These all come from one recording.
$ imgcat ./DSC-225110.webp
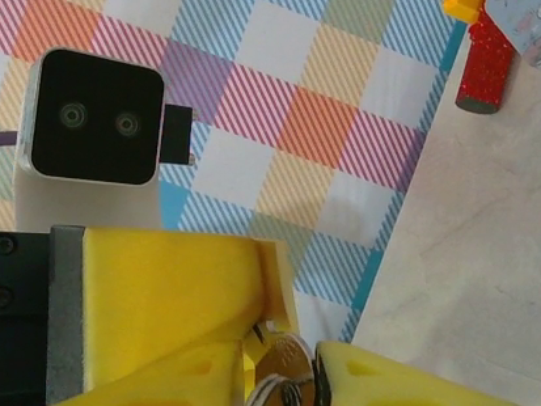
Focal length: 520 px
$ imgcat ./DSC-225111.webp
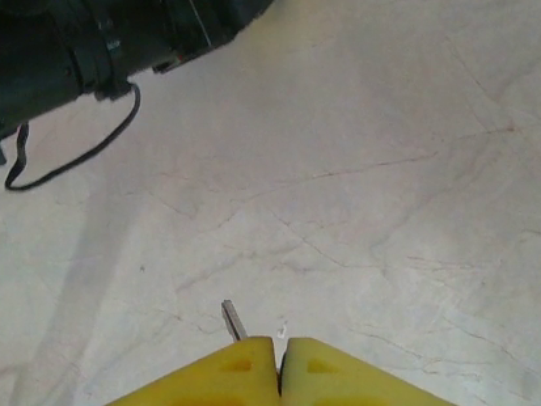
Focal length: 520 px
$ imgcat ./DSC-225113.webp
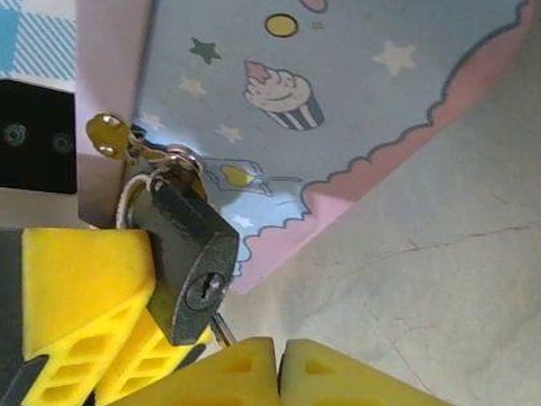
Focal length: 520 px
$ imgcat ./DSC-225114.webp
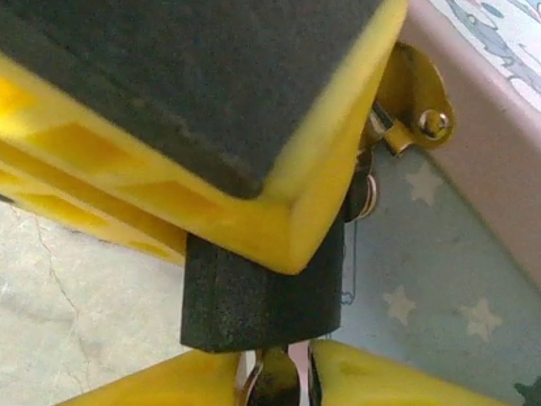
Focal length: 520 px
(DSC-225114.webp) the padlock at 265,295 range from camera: 7.2cm
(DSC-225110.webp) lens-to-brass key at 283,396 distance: 9.1cm
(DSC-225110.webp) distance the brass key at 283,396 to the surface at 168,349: 2.2cm
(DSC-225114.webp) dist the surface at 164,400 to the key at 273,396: 2.0cm
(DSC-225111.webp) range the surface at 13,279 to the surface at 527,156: 48.4cm
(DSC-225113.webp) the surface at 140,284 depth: 12.6cm
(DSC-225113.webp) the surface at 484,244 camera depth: 15.8cm
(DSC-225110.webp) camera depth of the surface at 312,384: 9.1cm
